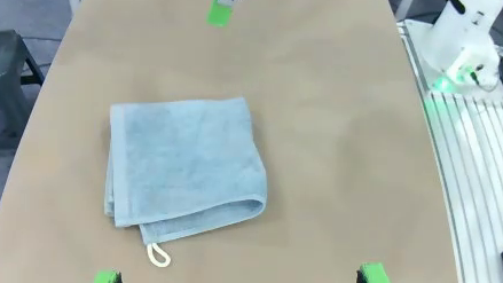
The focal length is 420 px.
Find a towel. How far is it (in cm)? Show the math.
Position in the image: (186, 174)
Edge pixels: (106, 187), (265, 179)
Span in the image = sqrt((265 - 106)**2 + (187 - 179)**2) = 159 px
Real span ~ 20.1 cm
Depth = focal length * real span / span in the image = 420 * 20.1 / 159 = 53.1 cm
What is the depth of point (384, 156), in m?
0.567
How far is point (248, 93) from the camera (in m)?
0.605
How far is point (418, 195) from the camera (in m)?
0.538
